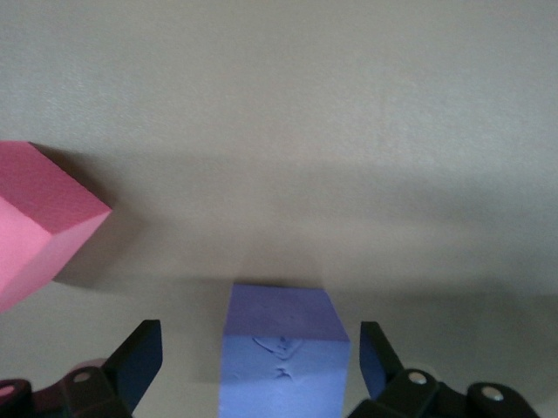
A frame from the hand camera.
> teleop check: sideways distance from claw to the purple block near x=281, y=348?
0.01 meters to the right
